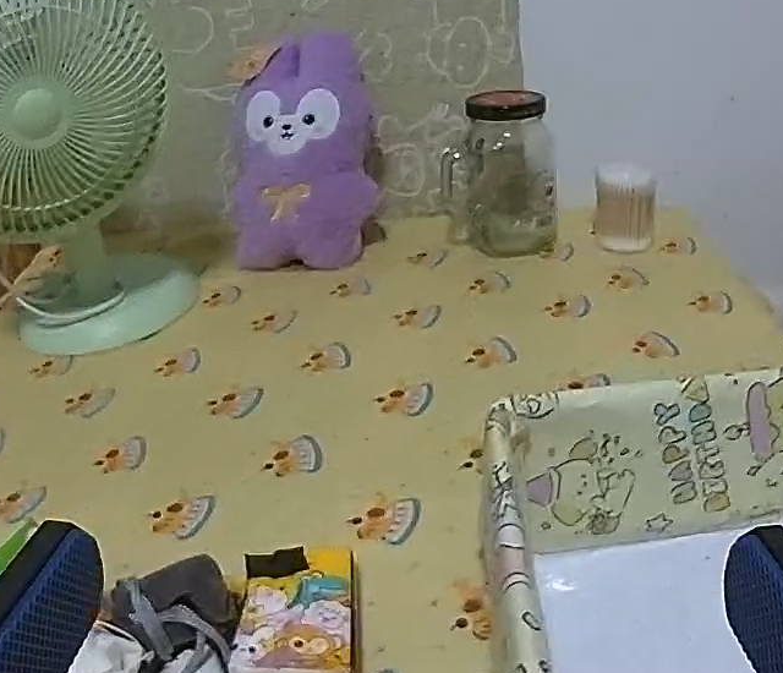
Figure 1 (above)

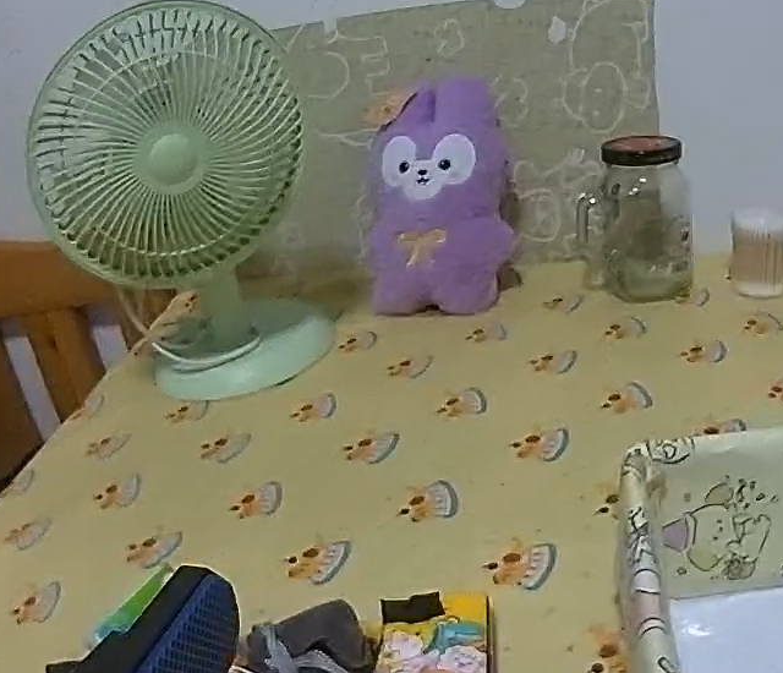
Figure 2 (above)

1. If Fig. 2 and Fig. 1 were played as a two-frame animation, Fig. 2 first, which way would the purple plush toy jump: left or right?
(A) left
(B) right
(A)
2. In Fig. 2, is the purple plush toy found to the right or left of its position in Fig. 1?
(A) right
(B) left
(A)
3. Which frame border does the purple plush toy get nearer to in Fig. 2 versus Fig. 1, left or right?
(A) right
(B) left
(A)
